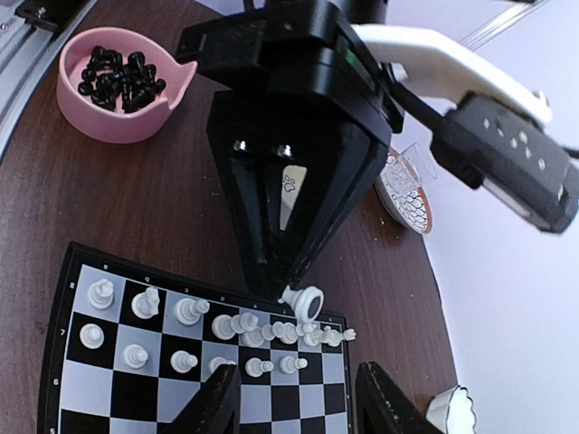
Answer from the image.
Would you say the board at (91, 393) is left or right of the gripper?
left
How far laterally do the gripper fingers have to travel to be aligned with the bowl at (111, 127), in millimeters?
left by 153
Please estimate how far the bowl at (111, 127) lies ahead of the gripper tips along its pointing axis. (Unit: millimeters) Just the number.
164
How far ahead of your fingertips is the board, counting only the way the gripper faces, in millimeters? Just the number.
18
Please tell me if, in the camera image, the end effector must shift up or down to be aimed at the bowl at (111, 127).
up
